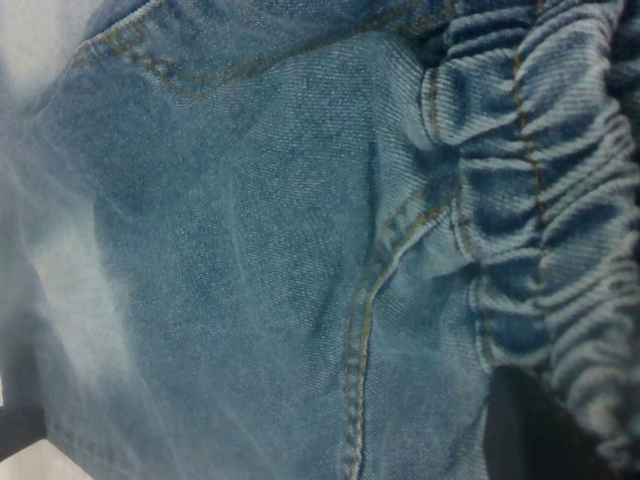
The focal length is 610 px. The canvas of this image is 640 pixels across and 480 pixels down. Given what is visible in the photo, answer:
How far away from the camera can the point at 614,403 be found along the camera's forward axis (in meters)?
0.10

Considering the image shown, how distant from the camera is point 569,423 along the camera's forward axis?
102mm

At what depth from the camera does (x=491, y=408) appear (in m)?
0.12

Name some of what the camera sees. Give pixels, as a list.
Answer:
- puckered waistband (540, 200)

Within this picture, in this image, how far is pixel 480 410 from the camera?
148 mm

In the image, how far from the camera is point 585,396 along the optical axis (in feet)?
0.36

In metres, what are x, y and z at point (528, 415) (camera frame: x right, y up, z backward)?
(0.036, -0.028, -0.103)

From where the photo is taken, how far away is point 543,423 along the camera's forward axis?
0.10m

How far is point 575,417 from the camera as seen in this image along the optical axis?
0.10 metres

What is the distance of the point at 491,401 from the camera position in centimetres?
12.4

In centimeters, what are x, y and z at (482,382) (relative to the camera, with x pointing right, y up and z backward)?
(4.0, -3.2, -14.5)
